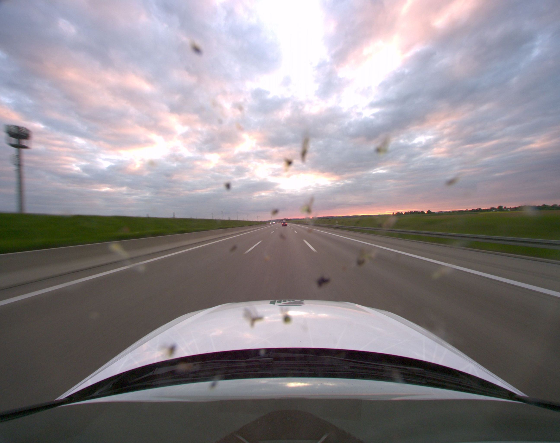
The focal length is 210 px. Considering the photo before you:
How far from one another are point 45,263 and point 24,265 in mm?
497

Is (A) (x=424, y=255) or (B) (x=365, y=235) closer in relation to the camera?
(A) (x=424, y=255)

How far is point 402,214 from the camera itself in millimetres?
22739

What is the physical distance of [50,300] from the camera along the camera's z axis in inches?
169

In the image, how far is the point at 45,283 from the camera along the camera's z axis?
552cm

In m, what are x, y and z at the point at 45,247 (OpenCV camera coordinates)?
(-7.64, 0.87, 6.71)

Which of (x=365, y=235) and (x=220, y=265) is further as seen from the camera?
(x=365, y=235)

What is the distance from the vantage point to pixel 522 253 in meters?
8.08

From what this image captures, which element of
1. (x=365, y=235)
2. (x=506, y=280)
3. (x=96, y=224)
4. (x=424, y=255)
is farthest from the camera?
(x=96, y=224)

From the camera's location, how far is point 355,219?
37.2 meters

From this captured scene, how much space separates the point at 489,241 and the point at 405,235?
23.6 feet

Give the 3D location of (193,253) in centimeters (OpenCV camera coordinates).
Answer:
(-445, 163, 1030)

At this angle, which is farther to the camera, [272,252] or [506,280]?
[272,252]

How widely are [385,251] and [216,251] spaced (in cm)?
844

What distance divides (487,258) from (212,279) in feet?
31.0

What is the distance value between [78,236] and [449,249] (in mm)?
40956

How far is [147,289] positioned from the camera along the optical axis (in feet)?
16.0

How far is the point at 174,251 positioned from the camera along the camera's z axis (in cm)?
1135

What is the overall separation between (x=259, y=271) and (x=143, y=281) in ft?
10.1

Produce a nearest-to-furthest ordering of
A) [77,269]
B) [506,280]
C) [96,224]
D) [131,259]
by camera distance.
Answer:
[506,280], [77,269], [131,259], [96,224]

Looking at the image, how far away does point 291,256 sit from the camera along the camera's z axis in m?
8.98

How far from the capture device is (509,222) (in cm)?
1127

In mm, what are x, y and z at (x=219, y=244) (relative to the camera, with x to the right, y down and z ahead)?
(-4368, 1642, 14297)
